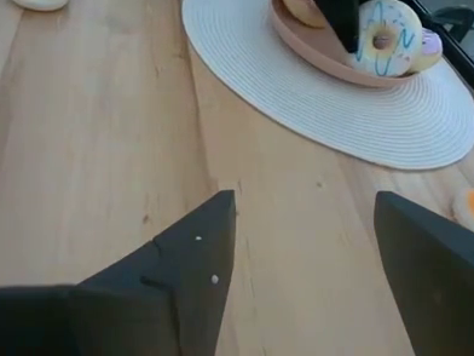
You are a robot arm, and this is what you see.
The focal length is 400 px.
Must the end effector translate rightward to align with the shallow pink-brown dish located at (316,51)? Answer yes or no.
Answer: yes
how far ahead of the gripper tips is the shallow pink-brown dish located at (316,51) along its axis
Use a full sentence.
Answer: The along-axis distance from the fingertips to the shallow pink-brown dish located at (316,51) works out to 30.6 centimetres.
